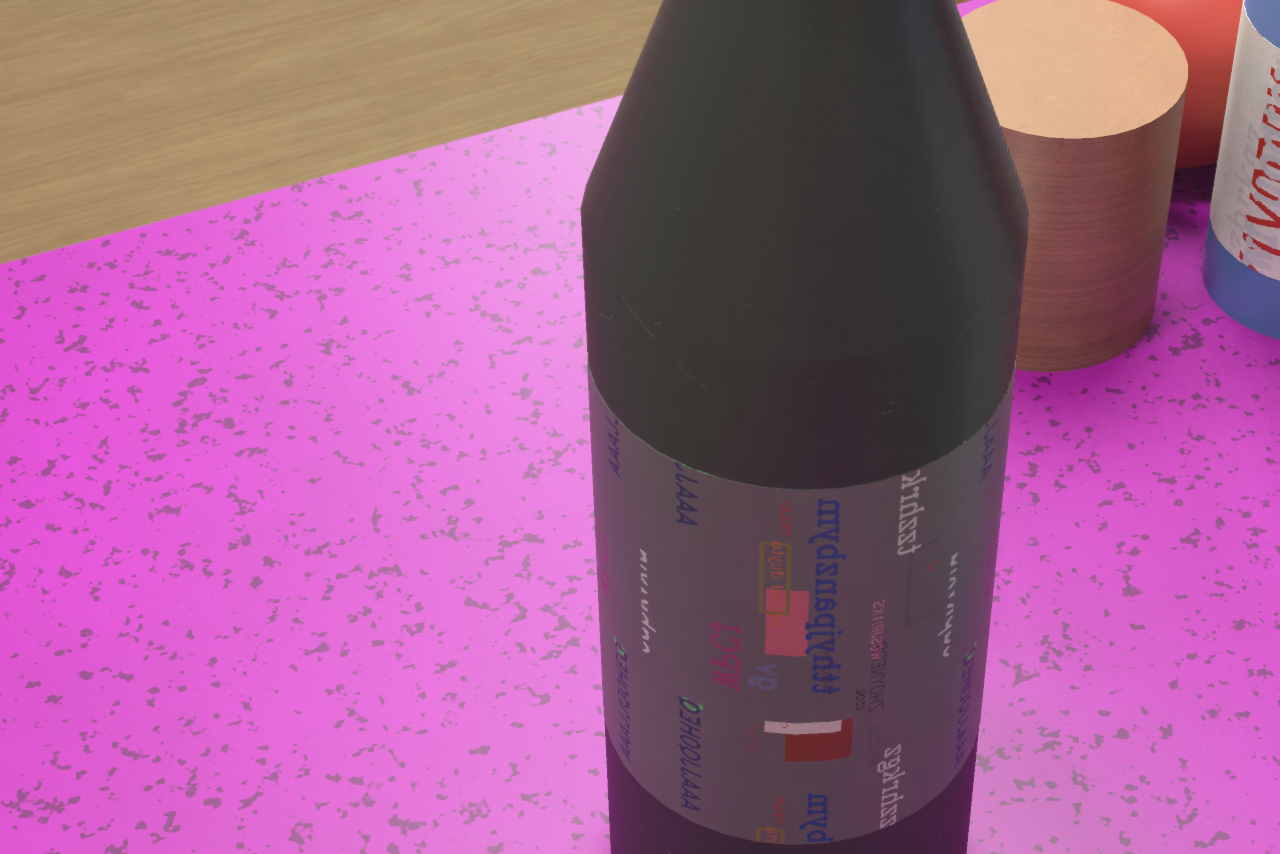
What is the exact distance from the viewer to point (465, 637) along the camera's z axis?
490 mm

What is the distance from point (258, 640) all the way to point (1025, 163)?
16.9 centimetres

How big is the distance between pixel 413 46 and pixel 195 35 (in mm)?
177

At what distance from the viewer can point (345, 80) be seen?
209.0 centimetres

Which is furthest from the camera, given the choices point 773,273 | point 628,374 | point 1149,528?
point 1149,528

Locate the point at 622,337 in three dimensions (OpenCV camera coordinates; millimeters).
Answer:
(-2, -12, 351)

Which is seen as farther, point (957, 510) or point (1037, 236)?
point (1037, 236)

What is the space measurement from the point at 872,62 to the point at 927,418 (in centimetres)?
5.1

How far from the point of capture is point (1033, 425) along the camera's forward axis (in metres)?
0.528

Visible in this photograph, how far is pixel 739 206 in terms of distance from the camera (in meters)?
0.330

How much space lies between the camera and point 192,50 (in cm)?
212.5

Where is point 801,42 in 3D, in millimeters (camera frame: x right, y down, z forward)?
(19, -46, 320)

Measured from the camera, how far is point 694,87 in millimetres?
329

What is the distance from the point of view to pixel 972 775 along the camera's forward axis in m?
0.426

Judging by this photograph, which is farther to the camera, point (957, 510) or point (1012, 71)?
point (1012, 71)

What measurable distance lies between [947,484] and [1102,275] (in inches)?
6.86

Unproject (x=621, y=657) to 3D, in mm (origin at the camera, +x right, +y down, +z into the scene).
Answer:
(-3, 34, 397)

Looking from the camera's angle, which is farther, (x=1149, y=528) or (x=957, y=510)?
(x=1149, y=528)

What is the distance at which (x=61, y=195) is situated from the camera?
6.534 feet

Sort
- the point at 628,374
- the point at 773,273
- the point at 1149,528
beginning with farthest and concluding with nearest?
the point at 1149,528 → the point at 628,374 → the point at 773,273

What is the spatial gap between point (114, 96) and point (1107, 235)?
5.438 ft

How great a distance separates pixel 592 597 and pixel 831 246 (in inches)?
6.99

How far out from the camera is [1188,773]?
463 mm
